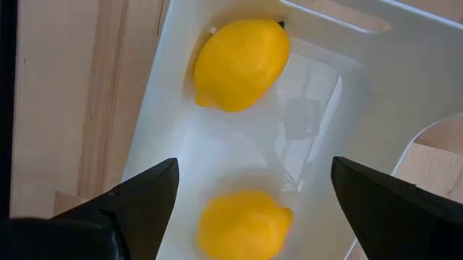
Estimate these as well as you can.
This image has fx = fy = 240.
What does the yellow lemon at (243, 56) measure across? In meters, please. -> roughly 0.045 meters
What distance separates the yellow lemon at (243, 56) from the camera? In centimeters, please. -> roughly 13.0 centimeters
